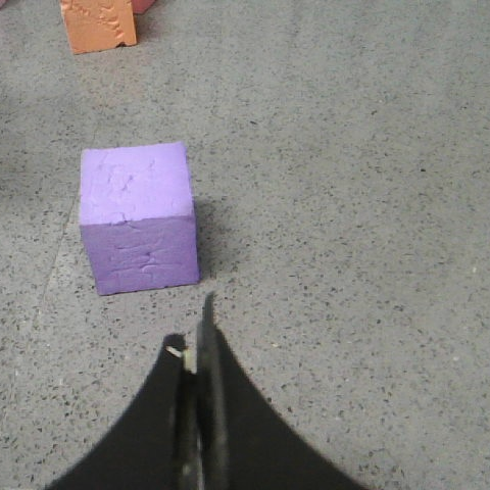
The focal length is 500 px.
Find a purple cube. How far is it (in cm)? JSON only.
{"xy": [138, 216], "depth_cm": 25.0}
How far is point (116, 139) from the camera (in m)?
0.390
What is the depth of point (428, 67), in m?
0.434
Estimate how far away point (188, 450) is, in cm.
8.3
